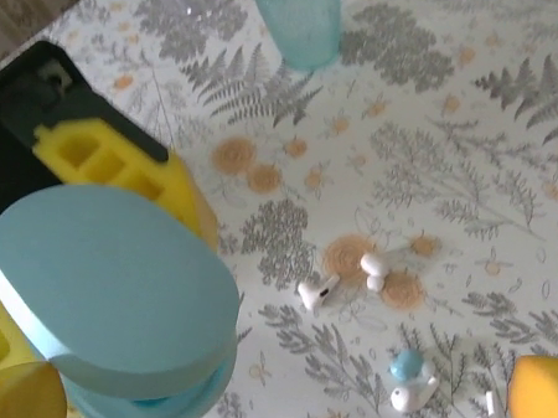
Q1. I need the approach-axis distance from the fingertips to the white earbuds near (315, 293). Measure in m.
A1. 0.210 metres

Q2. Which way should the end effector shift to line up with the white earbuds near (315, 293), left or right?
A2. right

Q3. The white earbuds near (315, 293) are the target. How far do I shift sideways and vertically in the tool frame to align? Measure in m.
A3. right: 0.024 metres, down: 0.131 metres

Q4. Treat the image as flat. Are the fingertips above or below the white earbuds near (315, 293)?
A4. below

